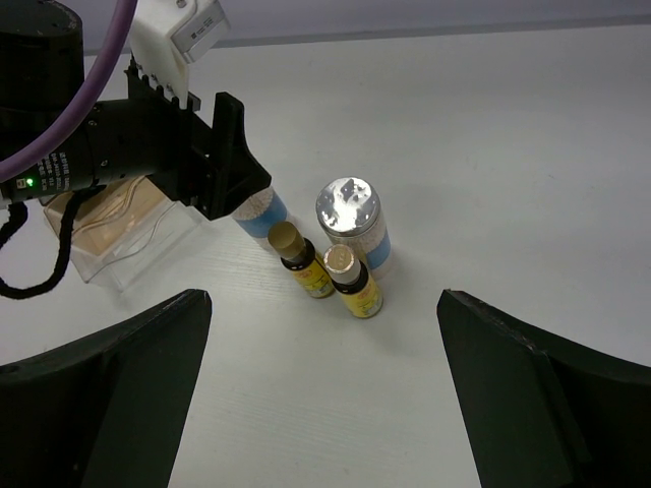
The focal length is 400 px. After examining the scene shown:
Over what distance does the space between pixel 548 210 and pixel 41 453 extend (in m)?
0.503

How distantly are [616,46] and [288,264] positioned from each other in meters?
0.517

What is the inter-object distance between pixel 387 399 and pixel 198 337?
13.16 inches

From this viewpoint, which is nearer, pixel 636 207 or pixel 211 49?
pixel 636 207

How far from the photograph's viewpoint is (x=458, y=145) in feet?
1.699

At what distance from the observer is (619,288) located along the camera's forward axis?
0.410 meters

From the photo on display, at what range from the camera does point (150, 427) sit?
10.1cm

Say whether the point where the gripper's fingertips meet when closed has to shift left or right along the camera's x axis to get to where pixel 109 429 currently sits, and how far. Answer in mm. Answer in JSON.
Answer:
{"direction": "left", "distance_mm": 45}

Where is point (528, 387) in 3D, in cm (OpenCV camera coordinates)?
(4.4, 3.1, 8.4)

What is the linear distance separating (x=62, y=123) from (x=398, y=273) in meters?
0.365

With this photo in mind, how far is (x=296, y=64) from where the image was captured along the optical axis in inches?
25.39

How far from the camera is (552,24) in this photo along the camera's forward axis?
57.7cm

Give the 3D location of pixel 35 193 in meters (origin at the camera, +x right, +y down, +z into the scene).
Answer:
(-0.173, -0.029, 0.239)

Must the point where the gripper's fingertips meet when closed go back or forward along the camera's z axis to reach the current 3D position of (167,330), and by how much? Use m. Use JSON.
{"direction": "back", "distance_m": 0.037}

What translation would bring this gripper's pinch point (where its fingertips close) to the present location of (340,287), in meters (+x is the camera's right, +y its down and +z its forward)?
(0.017, 0.020, 0.218)

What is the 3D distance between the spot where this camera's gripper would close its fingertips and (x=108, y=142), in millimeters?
199

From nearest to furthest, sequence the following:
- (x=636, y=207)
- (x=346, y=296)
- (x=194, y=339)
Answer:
(x=194, y=339) < (x=346, y=296) < (x=636, y=207)

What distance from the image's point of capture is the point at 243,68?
67.2 centimetres

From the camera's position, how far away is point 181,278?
54.4 centimetres

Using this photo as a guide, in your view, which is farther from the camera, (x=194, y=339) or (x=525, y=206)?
(x=525, y=206)

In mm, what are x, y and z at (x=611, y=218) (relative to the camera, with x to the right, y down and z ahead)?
(320, -27, 438)

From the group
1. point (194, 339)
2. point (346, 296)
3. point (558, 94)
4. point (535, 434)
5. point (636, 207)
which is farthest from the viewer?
point (558, 94)

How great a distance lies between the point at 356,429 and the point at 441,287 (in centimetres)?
18.0

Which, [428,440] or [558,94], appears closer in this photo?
[428,440]

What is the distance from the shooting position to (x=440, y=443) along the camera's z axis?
0.396 metres

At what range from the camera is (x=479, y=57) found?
564mm

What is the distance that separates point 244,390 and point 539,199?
0.410m
